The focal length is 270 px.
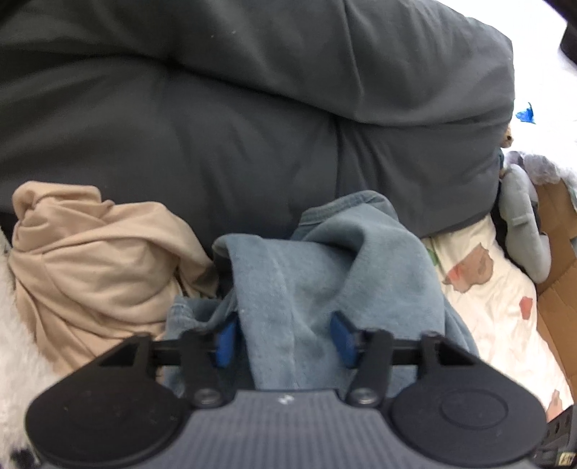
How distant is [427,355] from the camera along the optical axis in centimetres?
7.6

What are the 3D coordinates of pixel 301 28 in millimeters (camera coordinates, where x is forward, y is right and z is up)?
(177, 9, 196)

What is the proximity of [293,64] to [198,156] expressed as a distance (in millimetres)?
121

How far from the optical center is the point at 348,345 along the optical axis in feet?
0.330

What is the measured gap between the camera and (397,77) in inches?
9.23

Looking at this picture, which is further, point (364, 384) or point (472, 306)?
point (472, 306)

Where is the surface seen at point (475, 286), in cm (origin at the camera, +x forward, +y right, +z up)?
(41.6, 34.9, -7.2)

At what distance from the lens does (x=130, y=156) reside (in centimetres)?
18.1

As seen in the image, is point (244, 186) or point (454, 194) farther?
point (454, 194)

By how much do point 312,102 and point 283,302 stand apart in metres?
0.206

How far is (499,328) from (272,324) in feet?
1.564

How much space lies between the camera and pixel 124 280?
0.141 meters

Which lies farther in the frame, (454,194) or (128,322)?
(454,194)

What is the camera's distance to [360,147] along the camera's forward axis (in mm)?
291

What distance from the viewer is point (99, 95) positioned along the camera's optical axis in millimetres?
154

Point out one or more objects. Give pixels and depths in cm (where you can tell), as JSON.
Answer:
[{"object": "beige garment", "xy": [97, 260]}, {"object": "denim garment", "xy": [310, 274], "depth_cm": 15.1}]

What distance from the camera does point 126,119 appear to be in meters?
0.174

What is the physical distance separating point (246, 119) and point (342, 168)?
12.8cm
